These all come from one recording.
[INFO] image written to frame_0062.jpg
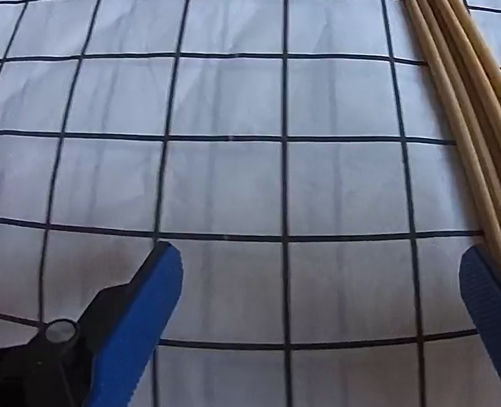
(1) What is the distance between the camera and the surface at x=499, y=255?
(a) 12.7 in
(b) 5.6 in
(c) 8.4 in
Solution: b
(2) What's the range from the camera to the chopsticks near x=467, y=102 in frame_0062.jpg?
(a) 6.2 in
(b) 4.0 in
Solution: a
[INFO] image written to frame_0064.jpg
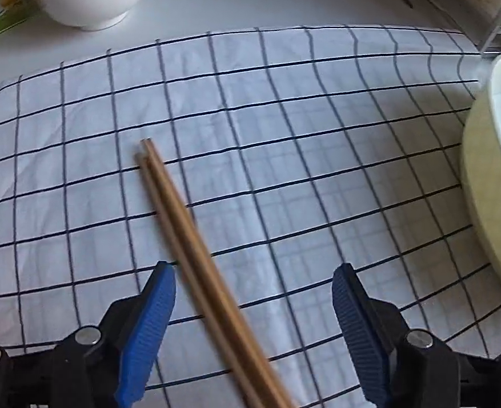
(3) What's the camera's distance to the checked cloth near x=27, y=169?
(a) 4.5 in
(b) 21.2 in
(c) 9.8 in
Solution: c
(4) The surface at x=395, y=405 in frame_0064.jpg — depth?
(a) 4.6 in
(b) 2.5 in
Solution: b
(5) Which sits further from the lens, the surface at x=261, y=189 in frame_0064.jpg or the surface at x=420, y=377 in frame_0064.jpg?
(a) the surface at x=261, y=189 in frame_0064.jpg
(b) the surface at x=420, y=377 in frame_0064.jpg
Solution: a
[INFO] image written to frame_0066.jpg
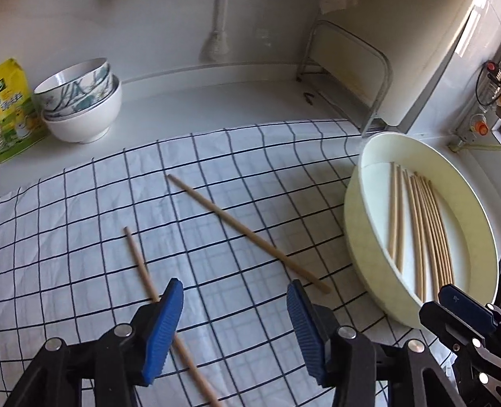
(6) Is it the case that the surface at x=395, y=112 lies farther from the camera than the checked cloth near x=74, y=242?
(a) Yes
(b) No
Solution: a
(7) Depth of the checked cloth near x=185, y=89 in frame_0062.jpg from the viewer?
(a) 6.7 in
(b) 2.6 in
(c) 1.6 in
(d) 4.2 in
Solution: a
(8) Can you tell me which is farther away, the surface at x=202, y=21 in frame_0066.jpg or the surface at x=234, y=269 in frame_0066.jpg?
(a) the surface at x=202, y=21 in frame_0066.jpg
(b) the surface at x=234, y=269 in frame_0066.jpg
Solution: a
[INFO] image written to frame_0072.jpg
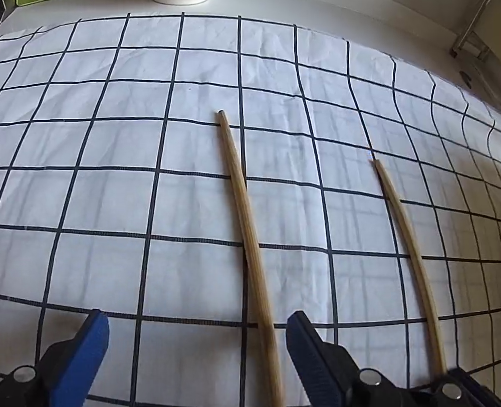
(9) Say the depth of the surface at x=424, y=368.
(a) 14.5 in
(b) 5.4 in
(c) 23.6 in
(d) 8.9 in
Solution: b
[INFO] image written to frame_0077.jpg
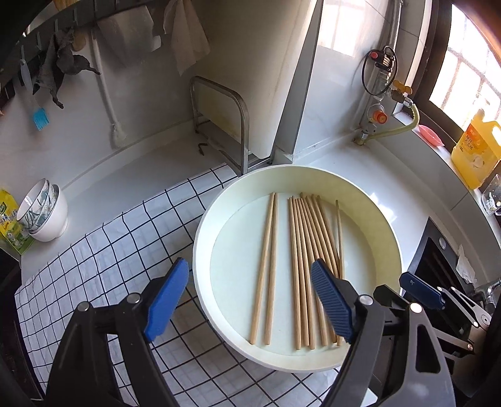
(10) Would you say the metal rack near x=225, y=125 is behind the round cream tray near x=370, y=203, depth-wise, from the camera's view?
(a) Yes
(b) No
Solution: a
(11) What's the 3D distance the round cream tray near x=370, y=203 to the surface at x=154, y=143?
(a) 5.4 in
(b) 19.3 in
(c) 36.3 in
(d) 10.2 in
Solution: b
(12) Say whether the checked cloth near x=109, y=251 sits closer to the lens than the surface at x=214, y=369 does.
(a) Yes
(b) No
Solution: b
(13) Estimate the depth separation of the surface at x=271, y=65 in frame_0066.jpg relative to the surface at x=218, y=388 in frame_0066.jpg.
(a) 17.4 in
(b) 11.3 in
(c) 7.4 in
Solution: b
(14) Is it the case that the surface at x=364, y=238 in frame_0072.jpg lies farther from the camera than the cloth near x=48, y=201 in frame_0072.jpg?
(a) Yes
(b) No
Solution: a
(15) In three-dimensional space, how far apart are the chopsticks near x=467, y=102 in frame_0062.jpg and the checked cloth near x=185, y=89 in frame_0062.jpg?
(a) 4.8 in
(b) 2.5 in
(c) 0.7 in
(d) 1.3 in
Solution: a
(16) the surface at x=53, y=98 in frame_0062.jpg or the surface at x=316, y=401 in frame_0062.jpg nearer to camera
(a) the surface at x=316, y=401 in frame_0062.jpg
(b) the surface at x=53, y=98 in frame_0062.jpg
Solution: a
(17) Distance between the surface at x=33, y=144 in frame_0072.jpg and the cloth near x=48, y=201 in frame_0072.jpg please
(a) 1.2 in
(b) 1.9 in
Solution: b
